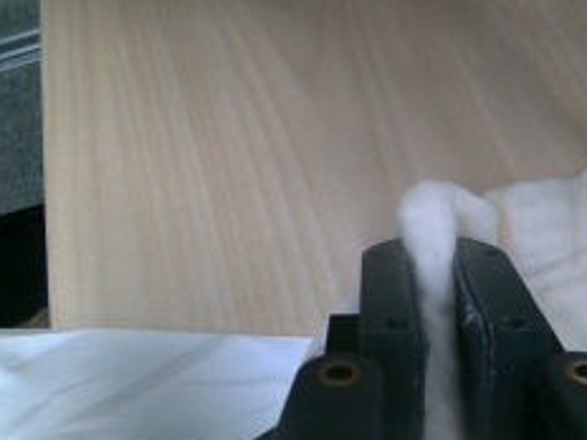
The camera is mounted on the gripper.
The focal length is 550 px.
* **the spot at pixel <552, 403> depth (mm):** 59
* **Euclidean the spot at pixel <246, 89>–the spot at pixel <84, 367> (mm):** 84
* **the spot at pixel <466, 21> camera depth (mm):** 153
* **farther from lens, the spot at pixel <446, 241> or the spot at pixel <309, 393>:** spot at pixel <446, 241>
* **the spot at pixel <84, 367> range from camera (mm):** 106
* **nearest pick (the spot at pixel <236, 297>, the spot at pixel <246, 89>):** spot at pixel <236, 297>
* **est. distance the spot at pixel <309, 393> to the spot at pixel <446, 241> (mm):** 45
